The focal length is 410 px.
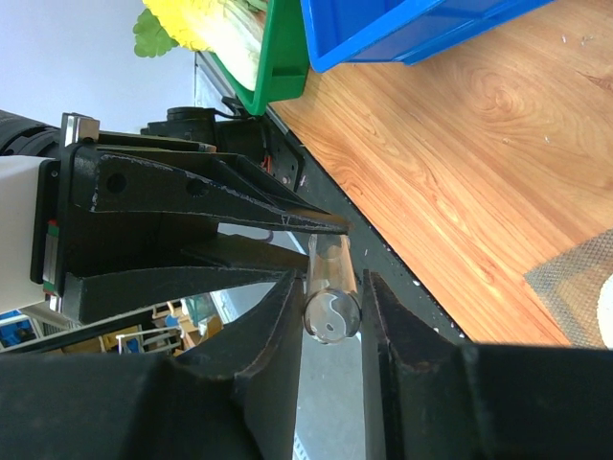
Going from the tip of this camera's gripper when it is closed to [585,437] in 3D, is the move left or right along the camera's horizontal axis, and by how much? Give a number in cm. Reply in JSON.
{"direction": "right", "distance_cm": 1.7}

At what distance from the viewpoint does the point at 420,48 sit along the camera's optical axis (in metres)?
0.274

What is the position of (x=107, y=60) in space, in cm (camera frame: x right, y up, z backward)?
(-32.7, 28.0, -69.4)

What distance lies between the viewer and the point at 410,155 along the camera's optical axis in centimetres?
33.6

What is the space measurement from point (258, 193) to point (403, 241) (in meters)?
0.198

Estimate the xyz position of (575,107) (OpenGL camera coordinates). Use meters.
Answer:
(0.148, 0.067, -0.215)

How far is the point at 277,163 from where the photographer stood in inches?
21.09

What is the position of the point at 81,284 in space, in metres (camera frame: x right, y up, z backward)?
(-0.084, -0.020, -0.159)

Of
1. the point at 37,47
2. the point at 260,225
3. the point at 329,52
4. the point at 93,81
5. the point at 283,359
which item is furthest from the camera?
the point at 93,81

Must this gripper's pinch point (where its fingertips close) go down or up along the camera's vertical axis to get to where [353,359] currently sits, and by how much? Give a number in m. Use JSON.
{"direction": "down", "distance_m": 0.136}

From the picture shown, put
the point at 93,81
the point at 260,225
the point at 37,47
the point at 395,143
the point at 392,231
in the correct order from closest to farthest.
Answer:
the point at 260,225 < the point at 395,143 < the point at 392,231 < the point at 37,47 < the point at 93,81

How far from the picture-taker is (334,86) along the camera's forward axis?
0.408m

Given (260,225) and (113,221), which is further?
(260,225)

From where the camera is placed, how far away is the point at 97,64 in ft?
2.266

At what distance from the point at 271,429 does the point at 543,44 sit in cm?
25.1

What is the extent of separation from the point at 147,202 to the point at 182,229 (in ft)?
0.150

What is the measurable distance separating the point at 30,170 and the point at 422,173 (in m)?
0.262

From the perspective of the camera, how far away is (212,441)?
1.79 inches

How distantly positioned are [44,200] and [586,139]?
25.9 cm

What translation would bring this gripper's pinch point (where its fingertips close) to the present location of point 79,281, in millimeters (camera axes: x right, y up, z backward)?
(-89, -2, -10)

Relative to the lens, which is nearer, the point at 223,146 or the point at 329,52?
the point at 329,52

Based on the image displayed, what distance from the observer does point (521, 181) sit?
25.2 centimetres

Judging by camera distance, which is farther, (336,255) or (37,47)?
(37,47)

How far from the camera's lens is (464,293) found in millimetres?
314

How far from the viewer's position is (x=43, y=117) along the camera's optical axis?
0.709m

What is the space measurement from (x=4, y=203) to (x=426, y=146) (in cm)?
26.8

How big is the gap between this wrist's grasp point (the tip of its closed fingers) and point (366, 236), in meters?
0.268
